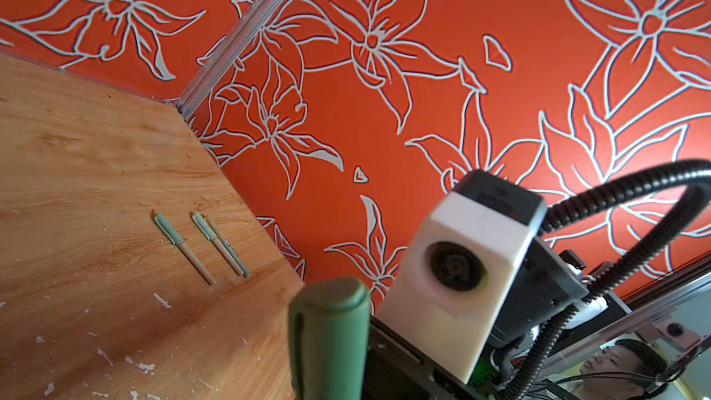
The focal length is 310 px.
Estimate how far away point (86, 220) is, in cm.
39.9
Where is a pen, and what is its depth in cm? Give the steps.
Pixel: (165, 226)
Opposite edges: (155, 215), (214, 283)
Size in pixels = √((214 − 155)² + (283 − 215)²) = 90 px
Physical size ≈ 13.7 cm
Depth = focal length × physical size ÷ size in pixels = 310 × 13.7 ÷ 90 = 47.2 cm
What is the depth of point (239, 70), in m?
0.806
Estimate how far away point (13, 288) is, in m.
0.296
